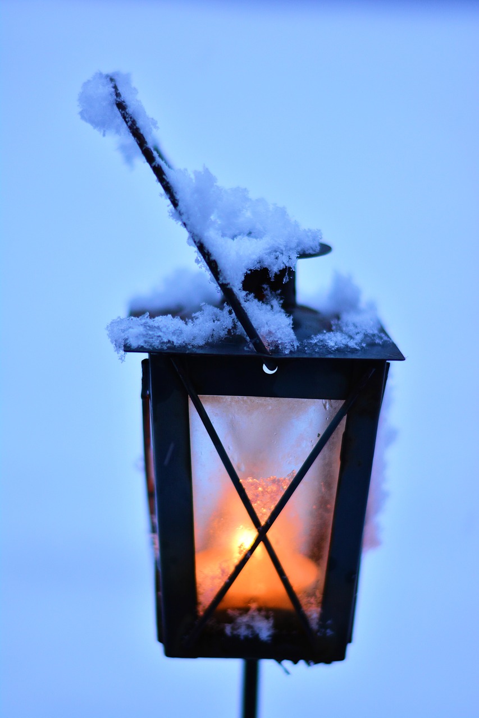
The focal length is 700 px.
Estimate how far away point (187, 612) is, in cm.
29.1
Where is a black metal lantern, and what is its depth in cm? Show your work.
Position in the image: (258, 479)
Edges: (110, 78), (266, 656)
Span in pixels = sqrt((266 - 110)^2 + (656 - 78)^2) = 599 px
Physical span: about 24.0 cm
Depth = focal length * physical span / span in pixels = 700 * 24.0 / 599 = 28.0 cm
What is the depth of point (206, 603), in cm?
29.1
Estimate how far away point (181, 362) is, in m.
0.263
